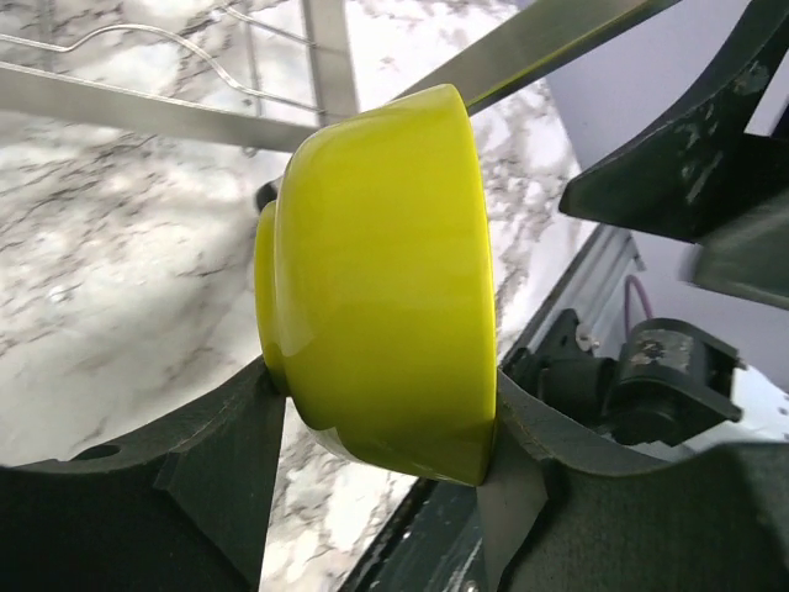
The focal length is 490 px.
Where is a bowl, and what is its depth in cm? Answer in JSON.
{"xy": [374, 276], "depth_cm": 9.7}
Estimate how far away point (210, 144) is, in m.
0.261
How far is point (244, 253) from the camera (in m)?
0.266
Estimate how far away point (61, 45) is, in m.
0.217
